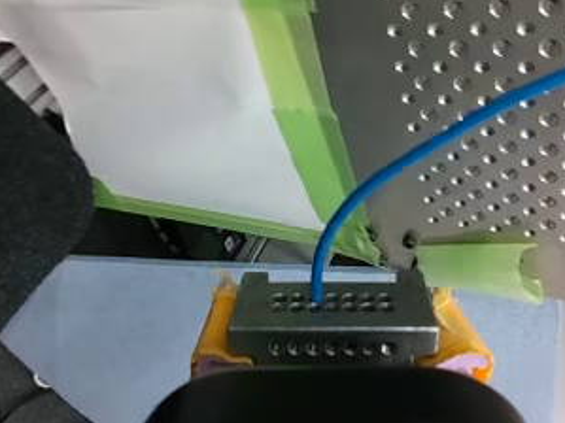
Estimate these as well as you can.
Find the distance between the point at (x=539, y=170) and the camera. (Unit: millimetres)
297 millimetres or so.
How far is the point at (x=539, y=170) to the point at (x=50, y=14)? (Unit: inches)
That's roughly 13.6 inches.
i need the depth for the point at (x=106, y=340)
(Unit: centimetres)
I'd estimate 63.5 centimetres.
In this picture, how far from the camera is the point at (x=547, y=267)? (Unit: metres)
The point at (x=547, y=267) sits about 0.353 metres away.
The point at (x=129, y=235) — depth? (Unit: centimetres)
The point at (x=129, y=235) sits about 90.5 centimetres away.
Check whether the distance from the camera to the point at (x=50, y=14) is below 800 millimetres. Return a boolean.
True
